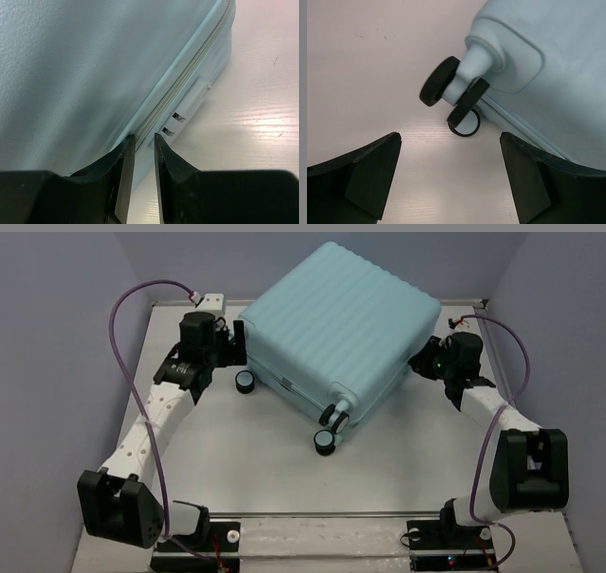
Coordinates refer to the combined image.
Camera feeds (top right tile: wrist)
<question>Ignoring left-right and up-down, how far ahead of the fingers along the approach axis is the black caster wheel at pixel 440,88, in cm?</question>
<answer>About 4.8 centimeters, forward only.</answer>
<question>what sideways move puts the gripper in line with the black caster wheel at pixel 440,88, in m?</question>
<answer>Roughly 0.011 meters to the left.</answer>
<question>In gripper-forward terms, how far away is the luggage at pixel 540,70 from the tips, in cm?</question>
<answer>4.4 centimeters from the fingertips.</answer>
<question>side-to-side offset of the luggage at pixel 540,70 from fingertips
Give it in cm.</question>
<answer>7.6 centimeters to the right to line up with the luggage at pixel 540,70.</answer>
